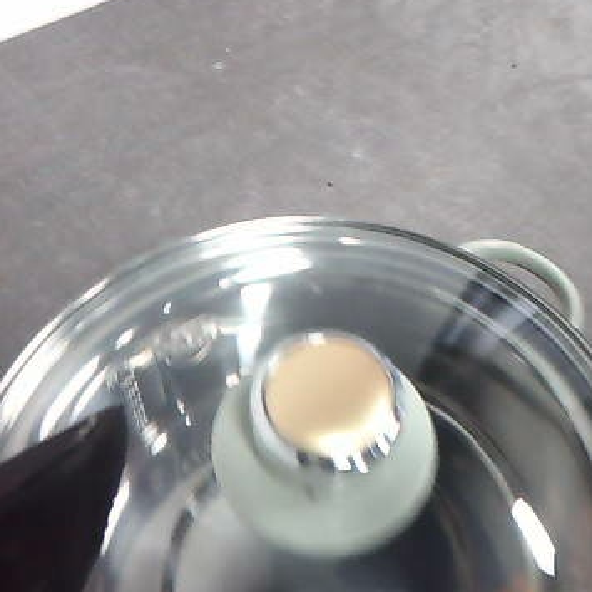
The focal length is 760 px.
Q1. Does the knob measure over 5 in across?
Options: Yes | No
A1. No

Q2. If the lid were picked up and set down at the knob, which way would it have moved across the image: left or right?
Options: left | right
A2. left

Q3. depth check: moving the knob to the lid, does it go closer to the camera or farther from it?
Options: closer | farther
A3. farther

